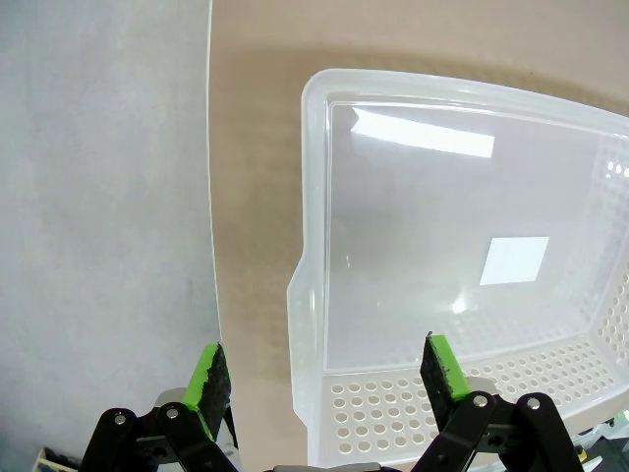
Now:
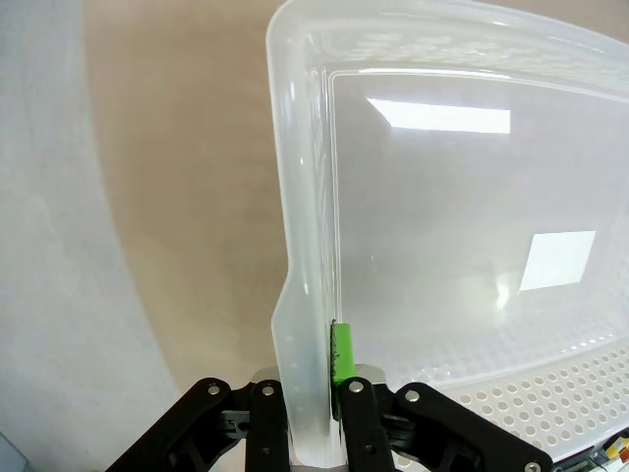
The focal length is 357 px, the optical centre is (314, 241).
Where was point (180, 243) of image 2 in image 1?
[272, 214]
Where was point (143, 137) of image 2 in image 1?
[263, 117]
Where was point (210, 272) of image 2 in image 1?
[292, 243]
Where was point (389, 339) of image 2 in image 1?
[418, 316]
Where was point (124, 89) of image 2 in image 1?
[254, 73]
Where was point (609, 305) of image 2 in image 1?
[584, 310]
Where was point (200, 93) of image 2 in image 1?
hidden
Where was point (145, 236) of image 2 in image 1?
[240, 204]
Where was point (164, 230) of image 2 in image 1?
[260, 201]
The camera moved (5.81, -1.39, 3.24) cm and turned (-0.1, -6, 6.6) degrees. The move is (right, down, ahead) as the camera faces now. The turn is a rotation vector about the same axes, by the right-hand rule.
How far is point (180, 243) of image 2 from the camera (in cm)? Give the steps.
Same point in image 1: (272, 214)
Lens distortion: small
Corrected for the turn = (272, 214) rotated by (0.1, 6, -6.6) degrees = (307, 216)
Shift in x = 307 - 180 = 127 px
Pixels from centre = 307 - 314 = -7 px
Depth = (focal length * move right - pixels from centre * move ahead) / shift = (357 * 5.81 - (-7) * 3.24) / 127 = (2074.17 - (-22.68)) / 127 = 2096.85 / 127 = 16.5 cm
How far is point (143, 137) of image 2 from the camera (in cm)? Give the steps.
Same point in image 1: (263, 117)
Lens distortion: too large to triangulate
Depth by eye ~ 13.5 cm
